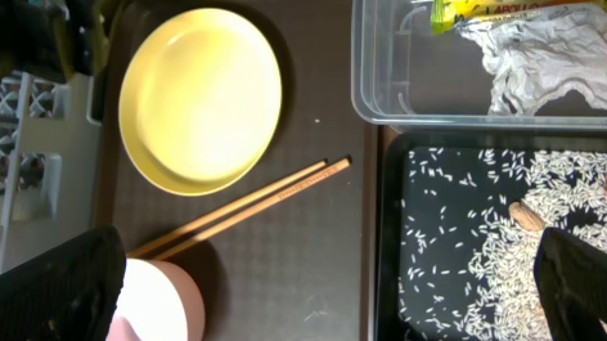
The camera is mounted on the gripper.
Operator: The yellow plate at (201, 97), left or right of the fingertips, and how much?
[A] left 0.13 metres
[B] right 0.13 metres
Robot: [A] left 0.13 metres
Operator: Report the depth value at the yellow plate at (201, 97).
[A] 0.13 metres
[B] 0.24 metres
[C] 0.43 metres
[D] 0.07 metres
Robot: [C] 0.43 metres
